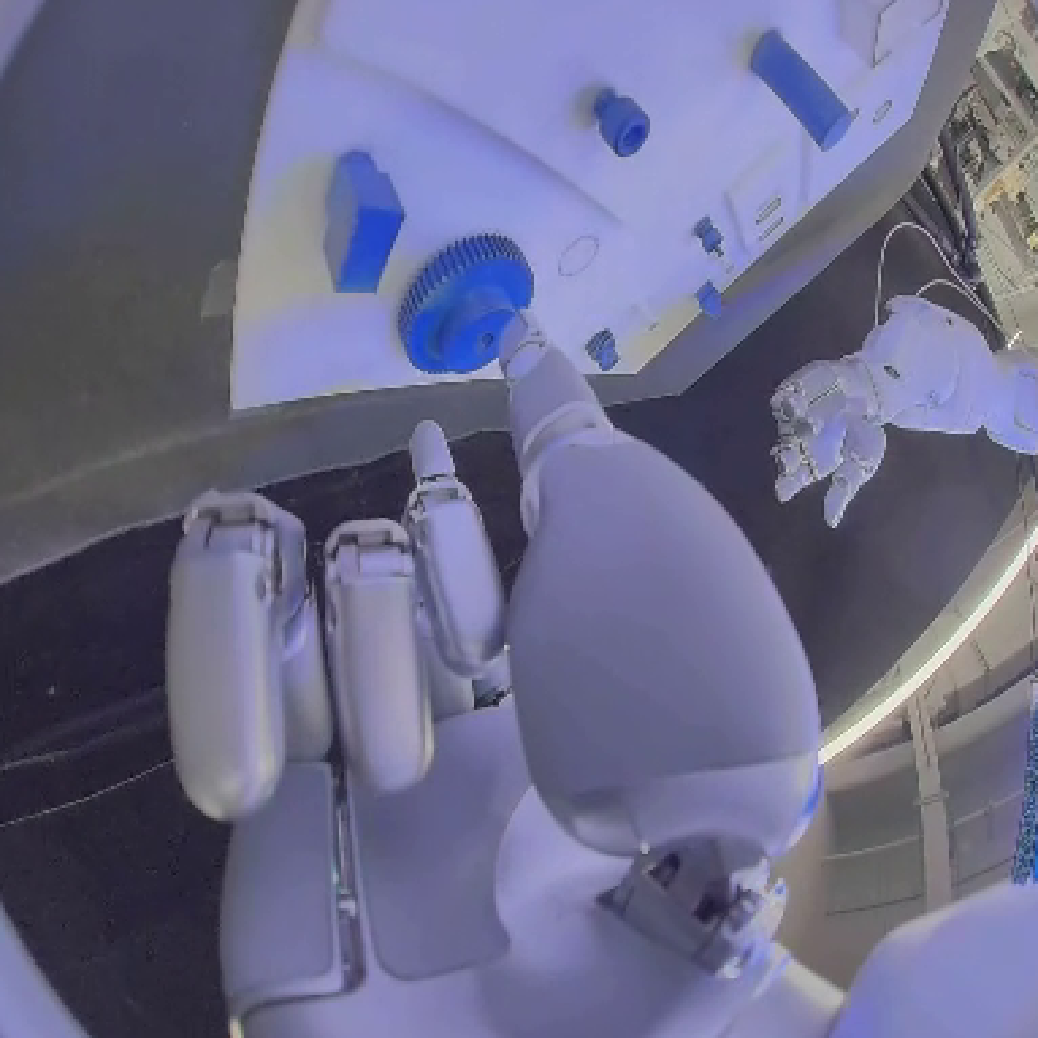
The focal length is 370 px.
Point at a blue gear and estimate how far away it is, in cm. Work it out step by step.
Position in the image: (453, 313)
Endpoints: (421, 369), (506, 237)
Apparent size = √((506 − 421)² + (369 − 237)²) = 157 px
Real size ≈ 5.6 cm
Depth = focal length × real size / apparent size = 370 × 5.6 / 157 = 13.2 cm
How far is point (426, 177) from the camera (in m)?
0.09
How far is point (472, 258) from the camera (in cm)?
12.1
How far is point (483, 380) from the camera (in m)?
0.23
